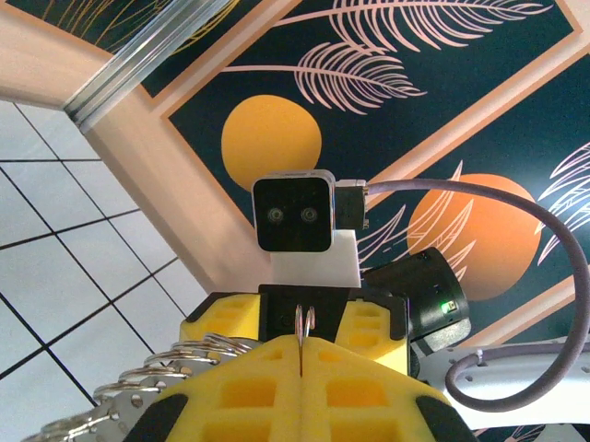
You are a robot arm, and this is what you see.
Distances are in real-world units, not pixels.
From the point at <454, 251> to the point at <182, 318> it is 48 centimeters.
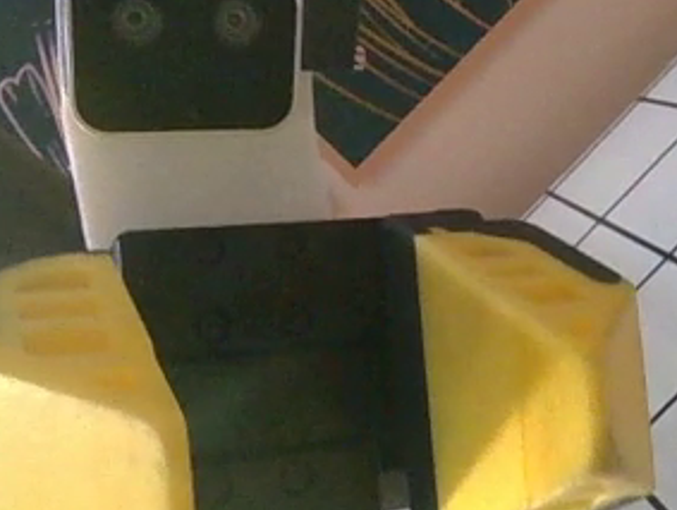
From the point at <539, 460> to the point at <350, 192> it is 64 centimeters.
